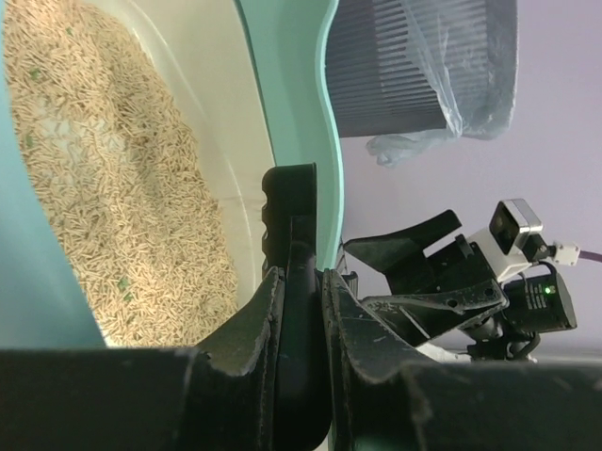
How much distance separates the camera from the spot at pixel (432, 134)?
40.7 centimeters
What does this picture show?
A close view past black gripper parts of a pale green container holding lots of small tan pellets, with a lined grey bin and another black robotic gripper nearby.
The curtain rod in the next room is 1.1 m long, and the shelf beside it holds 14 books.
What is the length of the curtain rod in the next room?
1.1 m
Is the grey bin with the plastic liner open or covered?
Open
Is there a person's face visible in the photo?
No, there is no face in view.
